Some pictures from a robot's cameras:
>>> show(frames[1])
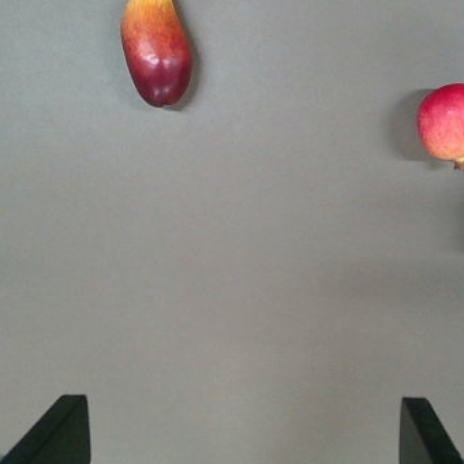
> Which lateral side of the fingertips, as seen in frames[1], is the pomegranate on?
right
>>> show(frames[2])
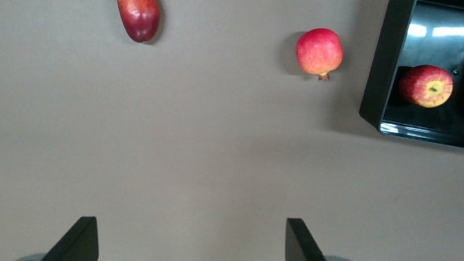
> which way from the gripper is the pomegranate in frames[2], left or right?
right
